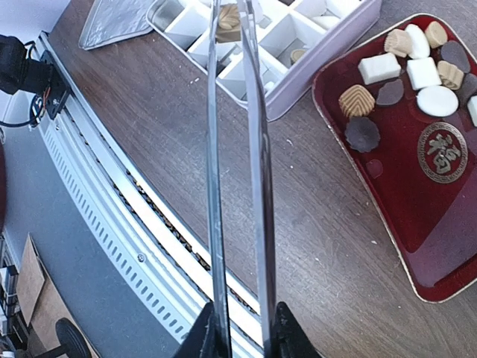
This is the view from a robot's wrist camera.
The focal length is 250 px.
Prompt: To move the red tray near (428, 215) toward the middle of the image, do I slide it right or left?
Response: Left

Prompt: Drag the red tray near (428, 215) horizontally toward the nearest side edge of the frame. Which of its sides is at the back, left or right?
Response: Left

